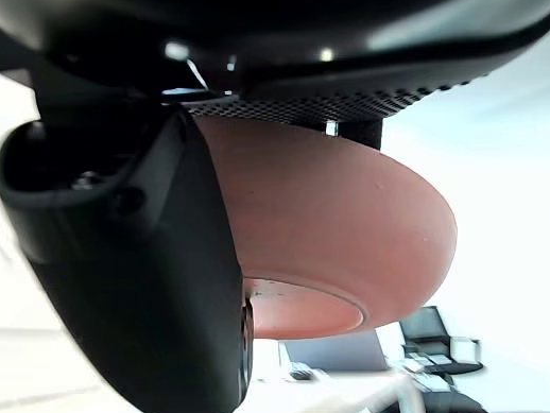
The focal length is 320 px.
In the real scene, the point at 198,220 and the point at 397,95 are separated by 4.7 centimetres, point to point.
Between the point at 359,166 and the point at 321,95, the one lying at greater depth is the point at 359,166.
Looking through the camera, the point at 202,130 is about 7.8 centimetres away.
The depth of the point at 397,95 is 6.5 centimetres.
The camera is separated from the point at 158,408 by 6.8 centimetres.
